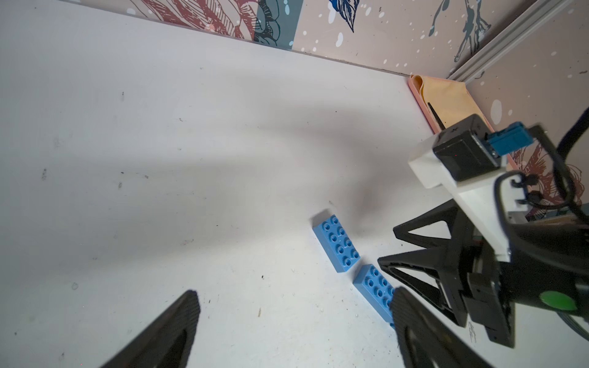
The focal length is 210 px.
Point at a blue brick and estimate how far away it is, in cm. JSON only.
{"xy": [330, 233], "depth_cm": 26.3}
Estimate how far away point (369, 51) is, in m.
0.531
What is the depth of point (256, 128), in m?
0.316
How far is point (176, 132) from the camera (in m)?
0.269
